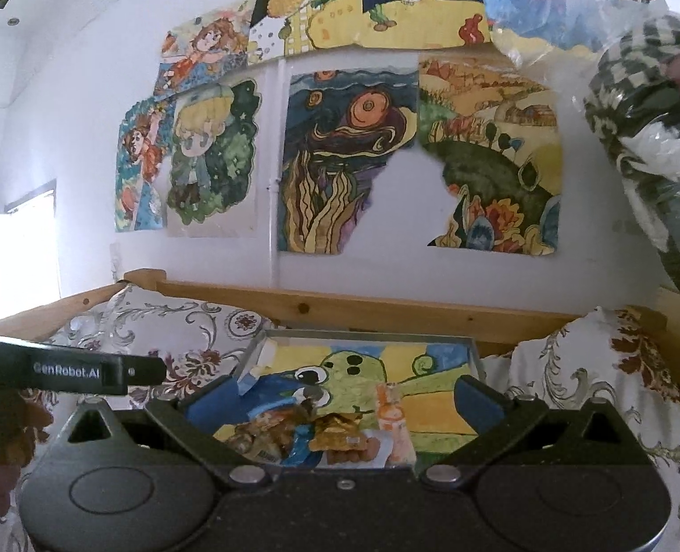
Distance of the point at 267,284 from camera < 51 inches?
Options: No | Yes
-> Yes
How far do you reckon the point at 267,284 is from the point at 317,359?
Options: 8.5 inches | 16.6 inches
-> 8.5 inches
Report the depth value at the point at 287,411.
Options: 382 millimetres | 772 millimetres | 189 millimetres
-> 382 millimetres
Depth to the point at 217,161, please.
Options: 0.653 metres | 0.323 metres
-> 0.653 metres
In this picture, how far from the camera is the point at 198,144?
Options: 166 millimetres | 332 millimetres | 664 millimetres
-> 664 millimetres
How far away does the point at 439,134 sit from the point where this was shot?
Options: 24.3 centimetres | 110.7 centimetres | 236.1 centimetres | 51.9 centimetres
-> 51.9 centimetres
